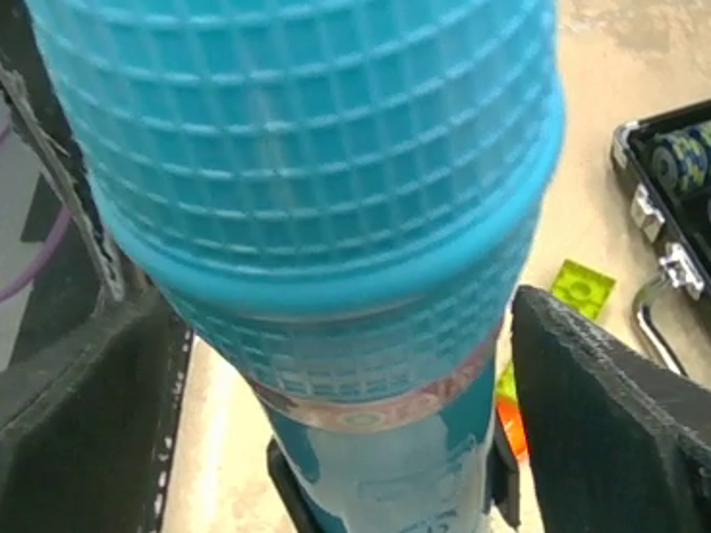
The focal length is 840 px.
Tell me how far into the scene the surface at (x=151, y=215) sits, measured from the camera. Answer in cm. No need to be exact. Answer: 7 cm
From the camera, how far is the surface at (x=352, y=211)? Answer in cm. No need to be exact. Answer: 6 cm
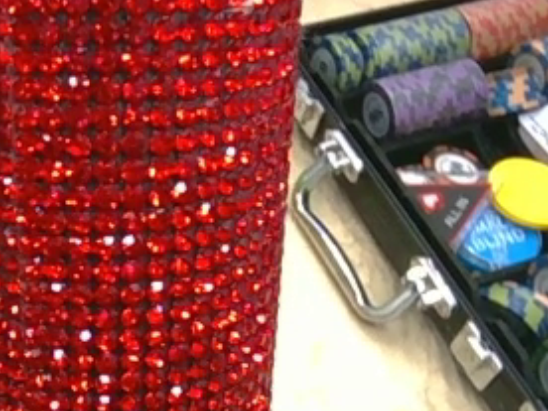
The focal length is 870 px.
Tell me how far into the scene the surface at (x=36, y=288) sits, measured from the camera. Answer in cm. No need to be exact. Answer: 7 cm
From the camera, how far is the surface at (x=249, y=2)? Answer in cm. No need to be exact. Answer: 7 cm
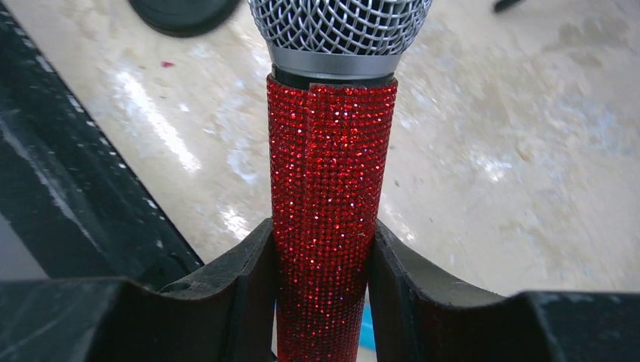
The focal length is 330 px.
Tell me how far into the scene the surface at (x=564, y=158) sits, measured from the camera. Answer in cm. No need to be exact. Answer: 28 cm
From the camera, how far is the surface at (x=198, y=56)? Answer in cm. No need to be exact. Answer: 29 cm
